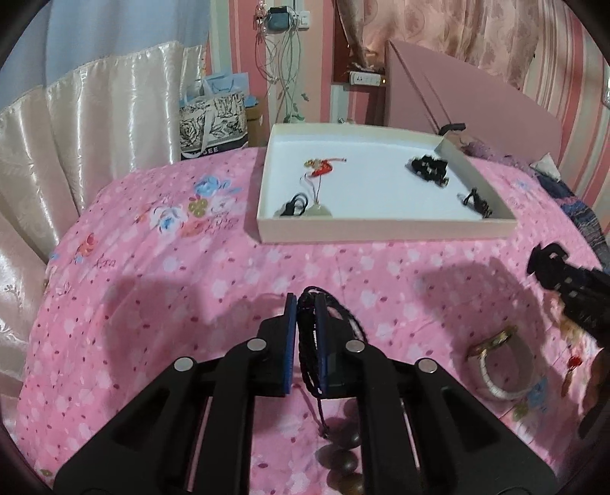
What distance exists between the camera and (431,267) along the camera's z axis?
0.211m

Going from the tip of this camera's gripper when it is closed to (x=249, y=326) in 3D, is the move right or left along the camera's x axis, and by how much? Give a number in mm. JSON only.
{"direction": "left", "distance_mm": 42}

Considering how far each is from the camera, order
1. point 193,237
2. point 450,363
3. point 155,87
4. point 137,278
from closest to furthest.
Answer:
point 450,363
point 137,278
point 193,237
point 155,87

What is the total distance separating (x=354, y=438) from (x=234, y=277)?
161mm

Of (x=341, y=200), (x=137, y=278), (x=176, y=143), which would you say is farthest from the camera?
(x=176, y=143)

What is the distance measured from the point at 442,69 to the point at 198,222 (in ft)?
4.116

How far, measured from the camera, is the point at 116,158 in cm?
35.6

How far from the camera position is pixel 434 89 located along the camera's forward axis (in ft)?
2.708

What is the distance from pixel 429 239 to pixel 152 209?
333mm

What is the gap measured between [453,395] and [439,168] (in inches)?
14.32

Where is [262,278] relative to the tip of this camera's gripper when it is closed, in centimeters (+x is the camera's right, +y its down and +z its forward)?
(-3.7, -0.4, 7.1)

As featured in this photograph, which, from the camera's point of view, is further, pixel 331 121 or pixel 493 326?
pixel 331 121

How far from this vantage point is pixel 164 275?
19.0 centimetres

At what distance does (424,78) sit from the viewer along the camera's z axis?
2.603 feet

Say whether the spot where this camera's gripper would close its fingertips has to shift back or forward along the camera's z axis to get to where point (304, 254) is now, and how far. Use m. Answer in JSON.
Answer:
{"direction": "forward", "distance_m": 0.092}

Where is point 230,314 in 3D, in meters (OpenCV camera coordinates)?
(-0.059, 0.057, 0.176)

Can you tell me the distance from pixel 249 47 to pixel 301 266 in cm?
102.8

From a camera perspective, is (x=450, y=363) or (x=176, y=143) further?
(x=176, y=143)

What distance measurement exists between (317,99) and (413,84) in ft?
1.519

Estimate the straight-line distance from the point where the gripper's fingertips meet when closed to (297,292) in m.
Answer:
0.064

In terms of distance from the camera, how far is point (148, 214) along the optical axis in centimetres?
24.3

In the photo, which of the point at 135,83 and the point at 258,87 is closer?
the point at 135,83

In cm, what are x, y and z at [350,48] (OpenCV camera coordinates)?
(20.6, -87.2, 77.0)

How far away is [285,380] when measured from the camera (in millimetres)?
61

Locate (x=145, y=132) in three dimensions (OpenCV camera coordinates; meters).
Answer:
(-0.356, -0.249, 0.398)

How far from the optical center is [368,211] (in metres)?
0.263

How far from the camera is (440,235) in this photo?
0.753 ft
